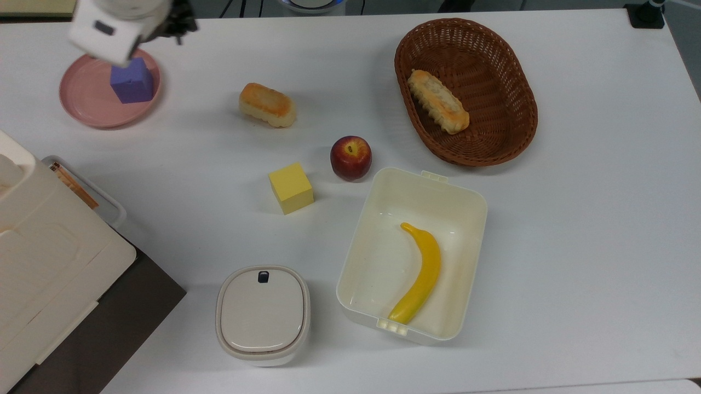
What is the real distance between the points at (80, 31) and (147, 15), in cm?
7.1
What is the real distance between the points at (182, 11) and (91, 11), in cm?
14.7
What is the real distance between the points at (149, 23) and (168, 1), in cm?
3.6
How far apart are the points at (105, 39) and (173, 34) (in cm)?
16.0
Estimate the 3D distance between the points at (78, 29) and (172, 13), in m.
0.15
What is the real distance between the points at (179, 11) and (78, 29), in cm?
15.6
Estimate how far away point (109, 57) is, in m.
0.54
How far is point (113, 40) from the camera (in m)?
0.53
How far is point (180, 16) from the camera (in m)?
0.66
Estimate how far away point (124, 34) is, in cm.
53.1
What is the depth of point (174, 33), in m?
0.68
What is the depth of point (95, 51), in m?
0.53
